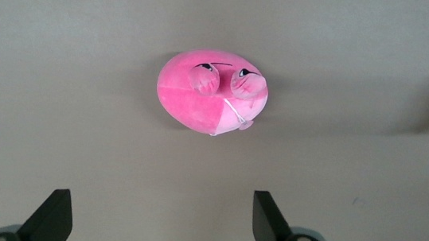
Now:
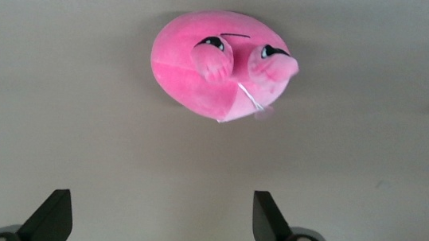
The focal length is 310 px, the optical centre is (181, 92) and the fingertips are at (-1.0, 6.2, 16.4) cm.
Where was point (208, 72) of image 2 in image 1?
[200, 85]
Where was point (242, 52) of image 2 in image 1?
[226, 76]
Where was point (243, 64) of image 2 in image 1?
[227, 84]
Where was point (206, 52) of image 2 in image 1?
[199, 71]
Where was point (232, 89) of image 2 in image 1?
[220, 104]
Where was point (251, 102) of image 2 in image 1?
[235, 115]
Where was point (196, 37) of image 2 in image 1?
[192, 65]
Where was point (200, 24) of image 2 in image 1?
[195, 56]
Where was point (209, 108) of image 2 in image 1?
[203, 122]
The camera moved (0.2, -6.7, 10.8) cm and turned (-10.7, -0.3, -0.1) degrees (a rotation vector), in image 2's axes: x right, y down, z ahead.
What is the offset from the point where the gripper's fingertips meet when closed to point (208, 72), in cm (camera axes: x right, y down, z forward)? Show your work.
In image 1: (200, 85)
Lens distortion: small
With the camera's turn undone = (200, 85) rotated by (10.7, 0.3, 0.1) degrees = (202, 26)
Disparity in y = 26 − 72 = -46 px
Pixels from centre = 26 − 92 = -66 px
Depth = (focal length × move down − pixels from centre × move ahead) ÷ disparity = (310 × (-6.7) − (-66) × 10.8) ÷ (-46) = (-2077 − (-712.8)) ÷ (-46) = -1364.2 ÷ (-46) = 29.7 cm
Right of the camera = (x − centre x) × depth ÷ focal length = (208 − 181) × 29.7 ÷ 310 = 2.6 cm
Down from the camera = (y − centre y) × depth ÷ focal length = (72 − 92) × 29.7 ÷ 310 = -1.9 cm
From the fingertips = (right, down, depth) − fingertips = (2.6, -1.9, 29.7) − (-1.0, 6.2, 16.4) = (3.6, -8.1, 13.3) cm
Between the fingers? no
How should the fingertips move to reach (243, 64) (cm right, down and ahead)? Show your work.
In image 1: (227, 84)
Lens distortion: small
With the camera's turn undone = (227, 84) rotated by (10.7, 0.3, 0.1) degrees = (230, 25)
Disparity in y = 25 − 64 = -39 px
Pixels from centre = 25 − 92 = -67 px
Depth = (focal length × move down − pixels from centre × move ahead) ÷ disparity = (310 × (-6.7) − (-67) × 10.8) ÷ (-39) = (-2077 − (-723.6)) ÷ (-39) = -1353.4 ÷ (-39) = 34.7 cm
Right of the camera = (x − centre x) × depth ÷ focal length = (243 − 181) × 34.7 ÷ 310 = 6.9 cm
Down from the camera = (y − centre y) × depth ÷ focal length = (64 − 92) × 34.7 ÷ 310 = -3.1 cm
From the fingertips = (right, down, depth) − fingertips = (6.9, -3.1, 34.7) − (-1.0, 6.2, 16.4) = (7.9, -9.3, 18.3) cm
Between the fingers? no
